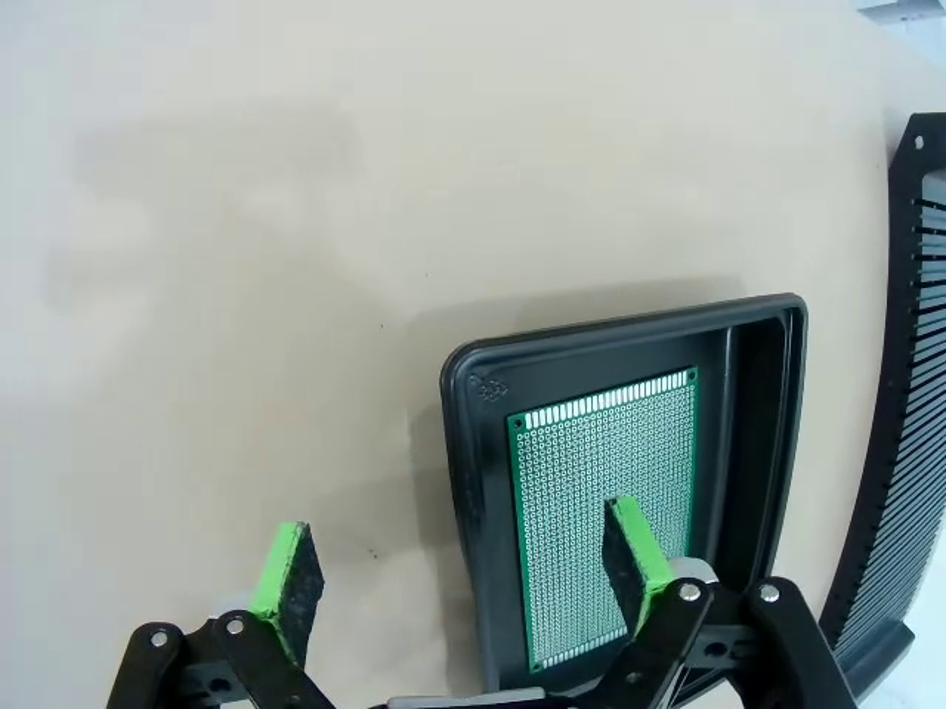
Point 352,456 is 0.0 centimeters above the table.
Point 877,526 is 2.0 centimeters above the table.
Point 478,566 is 2.9 centimeters above the table.
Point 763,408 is 2.0 centimeters above the table.
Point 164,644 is 5.3 centimeters above the table.
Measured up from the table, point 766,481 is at 2.5 centimeters.
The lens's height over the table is 13.8 centimeters.
